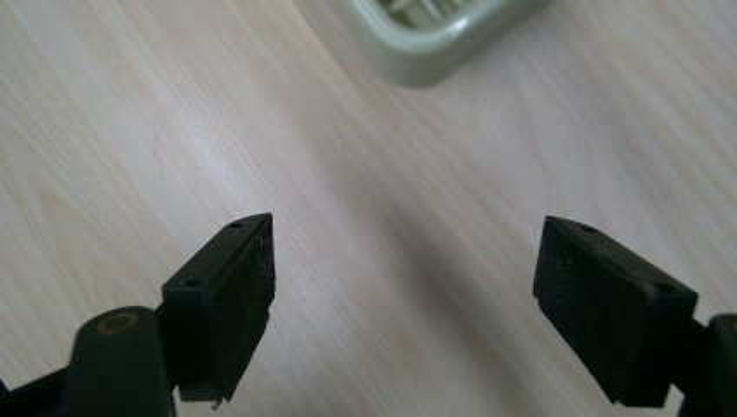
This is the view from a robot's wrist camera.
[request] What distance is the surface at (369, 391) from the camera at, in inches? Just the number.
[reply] 6.1
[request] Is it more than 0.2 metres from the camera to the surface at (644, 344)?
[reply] Nope
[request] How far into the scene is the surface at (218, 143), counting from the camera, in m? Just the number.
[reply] 0.155
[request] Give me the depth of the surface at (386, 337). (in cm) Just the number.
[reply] 15.3
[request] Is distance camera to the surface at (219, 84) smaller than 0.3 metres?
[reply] Yep
